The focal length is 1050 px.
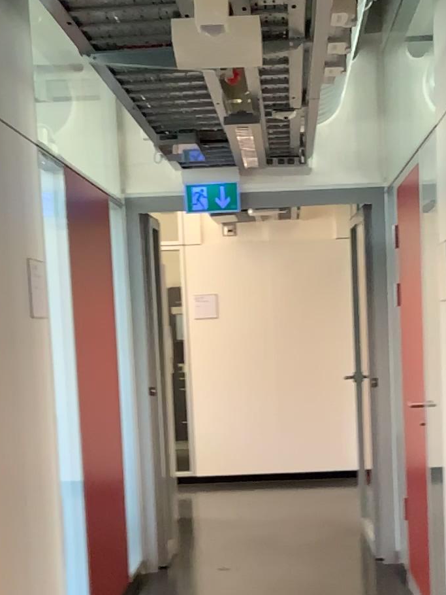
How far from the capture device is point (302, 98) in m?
4.54

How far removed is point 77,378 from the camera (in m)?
4.57

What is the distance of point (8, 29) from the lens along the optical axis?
146 inches

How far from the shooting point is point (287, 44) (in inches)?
136

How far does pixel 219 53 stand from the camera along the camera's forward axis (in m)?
3.01

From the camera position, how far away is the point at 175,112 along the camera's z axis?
4.41 meters

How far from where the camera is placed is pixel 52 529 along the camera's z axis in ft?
13.1

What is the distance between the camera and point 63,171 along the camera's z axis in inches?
176
